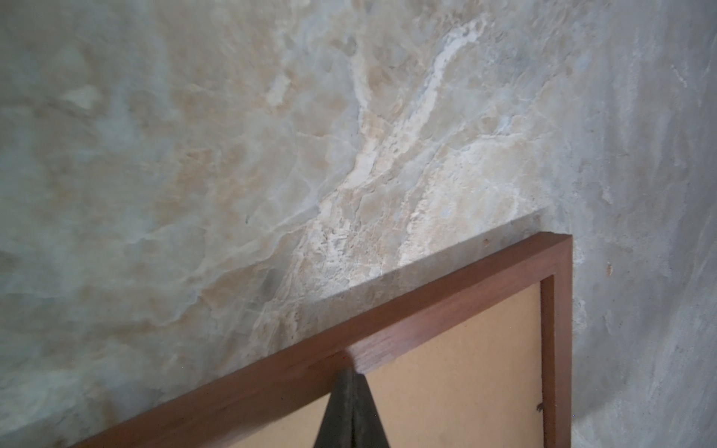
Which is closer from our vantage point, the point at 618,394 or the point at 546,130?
the point at 546,130

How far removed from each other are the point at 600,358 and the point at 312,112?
250 millimetres

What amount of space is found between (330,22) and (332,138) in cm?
3.5

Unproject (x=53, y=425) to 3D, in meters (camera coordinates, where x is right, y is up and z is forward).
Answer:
(-0.091, -0.055, 0.077)

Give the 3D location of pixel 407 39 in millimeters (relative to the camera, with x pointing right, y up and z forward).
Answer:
(22, 68, 93)

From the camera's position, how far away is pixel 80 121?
67 millimetres

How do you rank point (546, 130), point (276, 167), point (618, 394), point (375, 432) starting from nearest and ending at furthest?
1. point (375, 432)
2. point (276, 167)
3. point (546, 130)
4. point (618, 394)

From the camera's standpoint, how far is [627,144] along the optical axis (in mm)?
148

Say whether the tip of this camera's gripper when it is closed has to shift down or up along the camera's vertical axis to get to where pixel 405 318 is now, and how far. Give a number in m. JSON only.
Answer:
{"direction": "up", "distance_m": 0.020}

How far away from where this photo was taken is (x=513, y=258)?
12.0cm

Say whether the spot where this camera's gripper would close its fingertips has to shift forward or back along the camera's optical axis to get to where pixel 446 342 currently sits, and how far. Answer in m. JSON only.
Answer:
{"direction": "forward", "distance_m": 0.027}

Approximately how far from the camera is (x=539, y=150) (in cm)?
12.5

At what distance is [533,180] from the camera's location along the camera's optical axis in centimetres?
12.7

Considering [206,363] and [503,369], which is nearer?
[206,363]

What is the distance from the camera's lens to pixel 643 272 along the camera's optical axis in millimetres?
180

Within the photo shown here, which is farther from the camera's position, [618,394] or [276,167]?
[618,394]

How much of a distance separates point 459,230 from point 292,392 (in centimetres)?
9.3

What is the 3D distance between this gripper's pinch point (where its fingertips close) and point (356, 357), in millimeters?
9

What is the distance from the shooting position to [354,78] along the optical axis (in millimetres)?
89

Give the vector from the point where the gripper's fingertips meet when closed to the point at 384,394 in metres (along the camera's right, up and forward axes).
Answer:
(0.017, -0.016, 0.017)

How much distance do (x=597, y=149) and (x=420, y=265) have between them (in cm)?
12.4

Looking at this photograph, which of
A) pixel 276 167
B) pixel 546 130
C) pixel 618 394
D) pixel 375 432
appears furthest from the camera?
pixel 618 394

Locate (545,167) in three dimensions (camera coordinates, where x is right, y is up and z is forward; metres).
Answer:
(0.102, 0.032, 0.128)

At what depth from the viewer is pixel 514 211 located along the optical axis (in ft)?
0.41

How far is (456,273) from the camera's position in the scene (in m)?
0.12

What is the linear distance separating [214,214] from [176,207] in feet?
0.04

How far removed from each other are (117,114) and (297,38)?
0.06 metres
